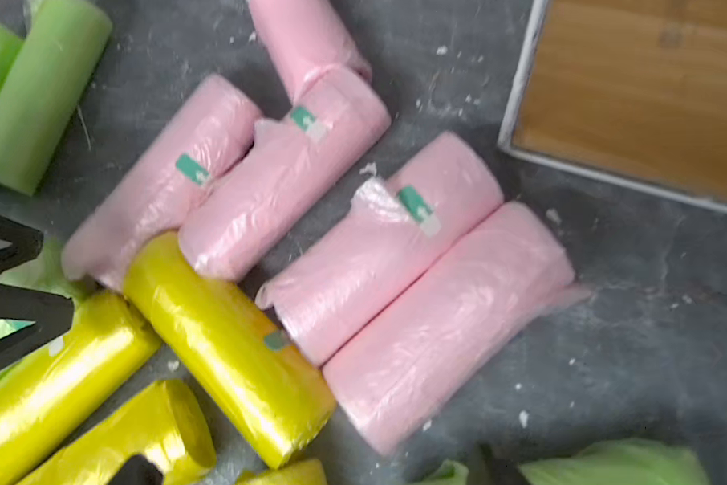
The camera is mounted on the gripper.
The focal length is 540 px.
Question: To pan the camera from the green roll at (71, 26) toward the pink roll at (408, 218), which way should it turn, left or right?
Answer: right

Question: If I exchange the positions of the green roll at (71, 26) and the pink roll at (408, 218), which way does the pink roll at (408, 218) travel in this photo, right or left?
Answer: left

